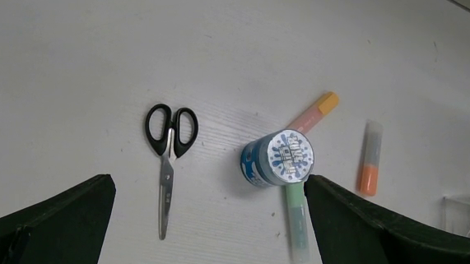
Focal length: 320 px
- Gripper's leading side when heading for the orange marker at (374, 128), camera view: left or right?
- Right.
- A curtain drawn across the picture starting from the right side would cover which first, the scissors or the orange marker at (374, 128)?
- The orange marker.
- If the scissors tows the pink-orange marker at (328, 102) behind it, which way is the pair heading in the image, left or right?
- Left.
